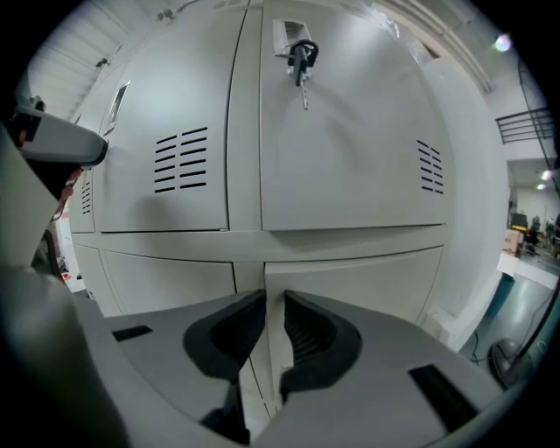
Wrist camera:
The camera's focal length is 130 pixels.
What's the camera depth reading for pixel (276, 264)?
0.118 metres.
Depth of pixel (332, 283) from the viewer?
0.115 metres.
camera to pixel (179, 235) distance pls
0.115 metres.
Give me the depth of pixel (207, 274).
0.121 metres.
